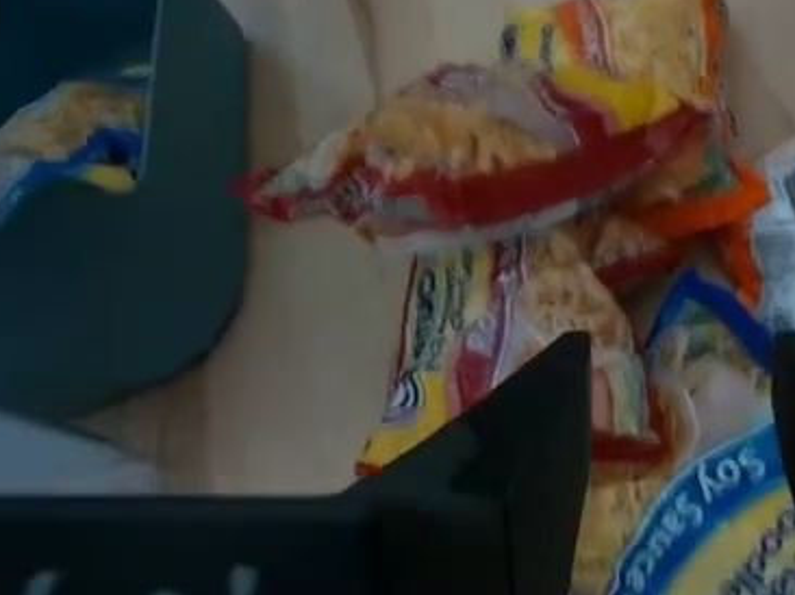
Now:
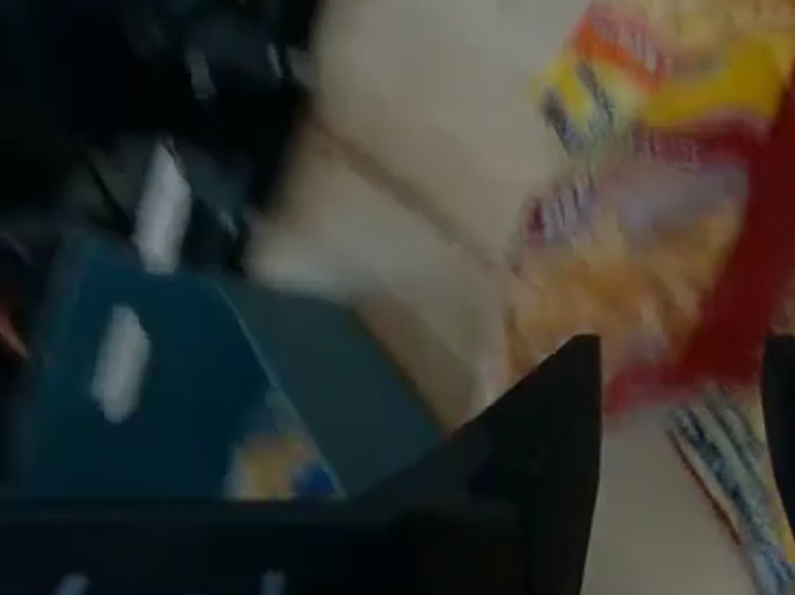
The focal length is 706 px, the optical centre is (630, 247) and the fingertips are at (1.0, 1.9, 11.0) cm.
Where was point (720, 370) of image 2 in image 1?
[475, 218]
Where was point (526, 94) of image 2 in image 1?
[499, 11]
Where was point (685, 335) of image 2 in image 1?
[469, 175]
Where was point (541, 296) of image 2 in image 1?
[403, 117]
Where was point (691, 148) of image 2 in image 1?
[563, 106]
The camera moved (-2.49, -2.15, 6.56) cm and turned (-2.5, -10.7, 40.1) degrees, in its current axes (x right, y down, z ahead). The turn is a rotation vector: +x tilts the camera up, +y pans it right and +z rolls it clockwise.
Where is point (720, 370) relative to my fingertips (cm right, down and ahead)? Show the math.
Same point in image 1: (475, 218)
Lens distortion: small
With the camera's turn undone = (475, 218) rotated by (2.5, 10.7, -40.1) degrees = (606, 251)
Parallax in y = 251 - 370 = -119 px
Pixels from centre = 251 - 247 = 4 px
Depth = (focal length × move down - pixels from centre × move ahead) / parallax = (706 × (-2.15) - 4 × 6.56) / (-119) = (-1517.9 - 26.24) / (-119) = -1544.14 / (-119) = 13.0 cm
Right of the camera = (x - centre x) × depth / focal length = (720 - 630) × 13.0 / 706 = 1.7 cm
Down from the camera = (y - centre y) × depth / focal length = (370 - 247) × 13.0 / 706 = 2.3 cm
Offset = (right, down, depth) - fingertips = (1.7, 2.3, 13.0) - (1.0, 1.9, 11.0) = (0.7, 0.4, 2.0) cm
Between the fingers? no
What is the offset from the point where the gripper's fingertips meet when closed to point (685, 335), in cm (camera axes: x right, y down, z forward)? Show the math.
Same point in image 1: (469, 175)
Lens distortion: small
With the camera's turn undone = (469, 175) rotated by (2.5, 10.7, -40.1) degrees = (575, 223)
Parallax in y = 223 - 335 = -112 px
Pixels from centre = 223 - 247 = -24 px
Depth = (focal length × move down - pixels from centre × move ahead) / parallax = (706 × (-2.15) - (-24) × 6.56) / (-112) = (-1517.9 - (-157.44)) / (-112) = -1360.46 / (-112) = 12.1 cm
Right of the camera = (x - centre x) × depth / focal length = (685 - 630) × 12.1 / 706 = 0.9 cm
Down from the camera = (y - centre y) × depth / focal length = (335 - 247) × 12.1 / 706 = 1.5 cm
Offset = (right, down, depth) - fingertips = (0.9, 1.5, 12.1) - (1.0, 1.9, 11.0) = (-0.1, -0.4, 1.1) cm
Between the fingers? maybe
